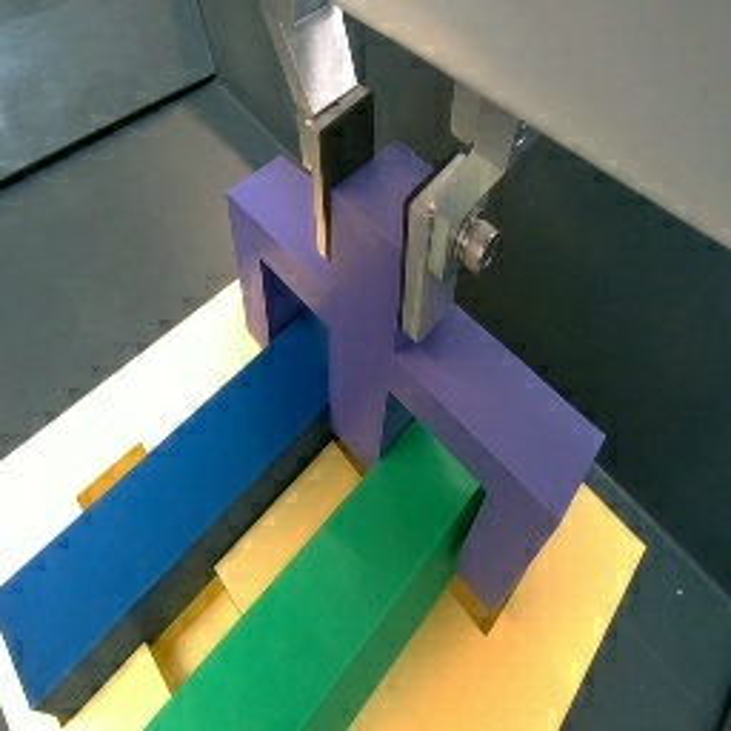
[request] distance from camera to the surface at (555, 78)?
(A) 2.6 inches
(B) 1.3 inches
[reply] A
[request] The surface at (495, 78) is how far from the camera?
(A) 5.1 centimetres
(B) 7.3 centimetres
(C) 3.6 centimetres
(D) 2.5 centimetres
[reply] B
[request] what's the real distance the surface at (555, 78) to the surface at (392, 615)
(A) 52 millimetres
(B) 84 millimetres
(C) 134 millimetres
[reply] C
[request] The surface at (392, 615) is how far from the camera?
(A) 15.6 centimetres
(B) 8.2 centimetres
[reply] A
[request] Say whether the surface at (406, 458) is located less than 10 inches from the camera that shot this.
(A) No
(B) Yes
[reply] B
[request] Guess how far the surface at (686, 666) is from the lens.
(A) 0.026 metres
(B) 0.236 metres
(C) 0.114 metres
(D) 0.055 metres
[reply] B
